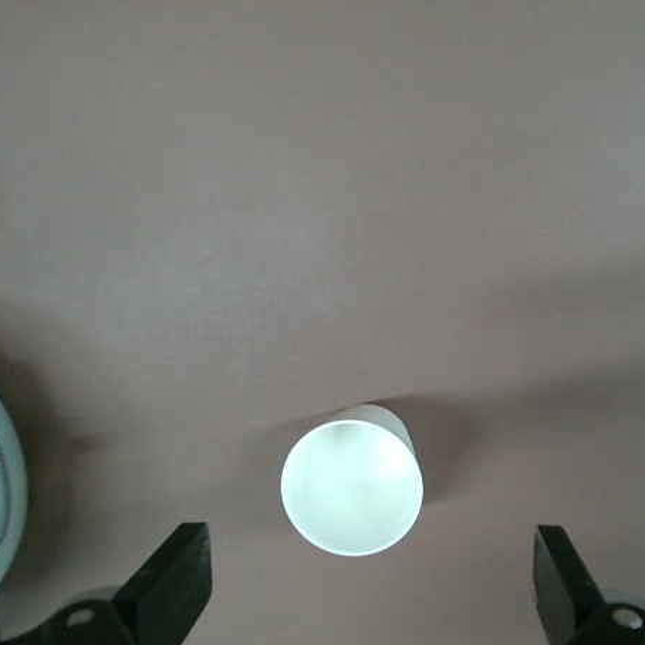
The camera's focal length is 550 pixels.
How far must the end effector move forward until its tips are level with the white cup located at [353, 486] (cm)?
Counting only the direction the gripper points, the white cup located at [353, 486] is ahead of the jaw tips by 21.0 cm.
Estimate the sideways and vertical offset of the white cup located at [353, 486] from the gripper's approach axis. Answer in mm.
The in-plane displacement from the gripper axis to the white cup located at [353, 486] amounts to 27 mm to the left and 52 mm down.
